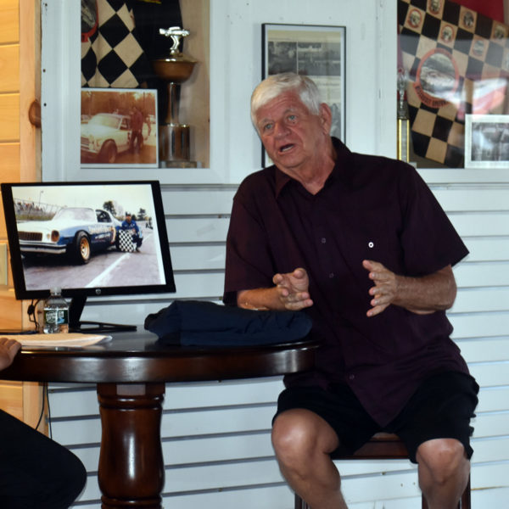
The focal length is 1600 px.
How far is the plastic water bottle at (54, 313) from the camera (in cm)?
458.2
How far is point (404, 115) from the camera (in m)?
6.213
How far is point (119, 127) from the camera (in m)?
5.682
